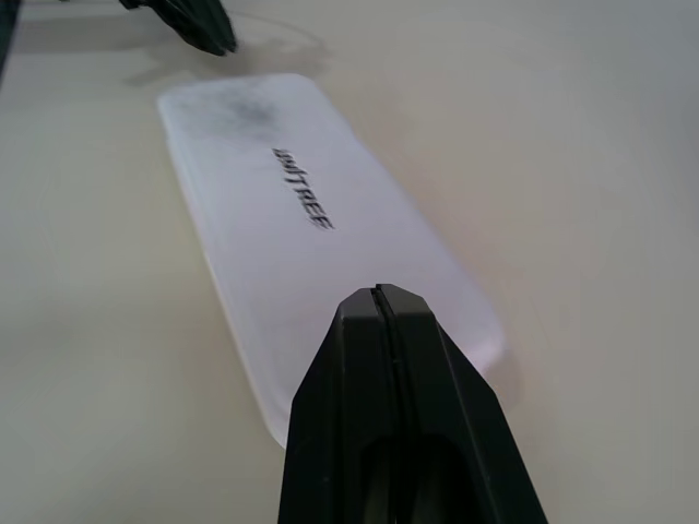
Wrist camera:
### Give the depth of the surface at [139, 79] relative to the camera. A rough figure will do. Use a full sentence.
The image puts the surface at [139, 79] at a depth of 225 mm.

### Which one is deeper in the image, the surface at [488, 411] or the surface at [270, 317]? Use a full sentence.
Between the surface at [270, 317] and the surface at [488, 411], the greater distance from the camera belongs to the surface at [270, 317].

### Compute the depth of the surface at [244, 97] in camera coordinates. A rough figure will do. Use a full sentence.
The surface at [244, 97] lies at roughly 203 mm from the camera.

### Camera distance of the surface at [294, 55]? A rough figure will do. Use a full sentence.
From where the picture was taken, the surface at [294, 55] is about 255 mm away.

